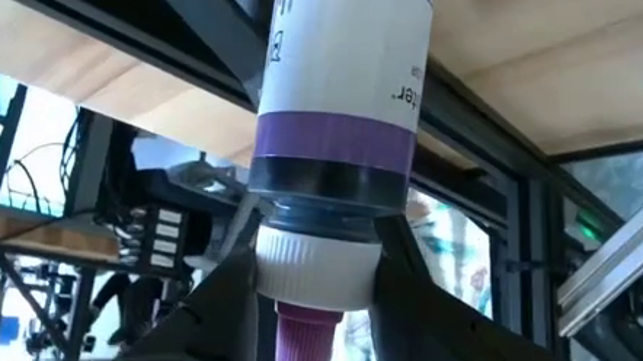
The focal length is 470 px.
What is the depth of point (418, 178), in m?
0.29
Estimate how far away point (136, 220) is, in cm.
129.5
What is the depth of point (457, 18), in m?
0.18
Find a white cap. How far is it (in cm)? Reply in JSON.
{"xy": [314, 268], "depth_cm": 9.5}
